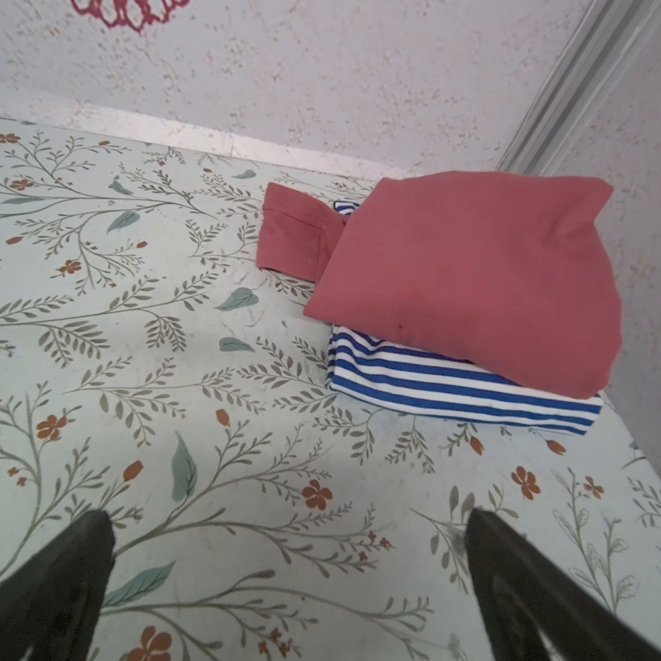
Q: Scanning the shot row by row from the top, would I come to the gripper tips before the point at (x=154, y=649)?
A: Yes.
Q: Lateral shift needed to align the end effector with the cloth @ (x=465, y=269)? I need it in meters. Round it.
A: Right: 0.10 meters.
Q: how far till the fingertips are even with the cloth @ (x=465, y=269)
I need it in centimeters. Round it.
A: 14 centimeters.
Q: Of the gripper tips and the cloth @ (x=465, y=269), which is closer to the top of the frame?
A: The cloth @ (x=465, y=269).
